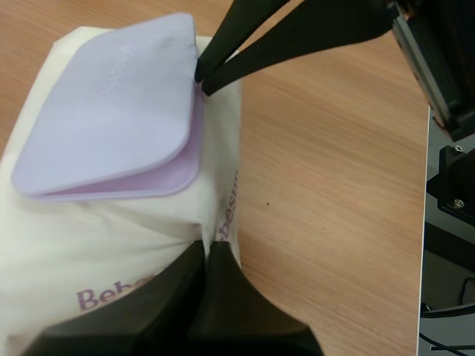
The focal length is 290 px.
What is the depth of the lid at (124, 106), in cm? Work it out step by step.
Real size ≈ 6.6 cm
Endpoints: (41, 109), (201, 104)
Size in the image = √((201 - 41)² + (109 - 104)²) = 160 px
Depth = focal length × real size / size in the image = 290 × 6.6 / 160 = 12.0 cm
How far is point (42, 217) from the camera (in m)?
0.107
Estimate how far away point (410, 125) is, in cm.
29.6
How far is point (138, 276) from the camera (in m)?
0.110
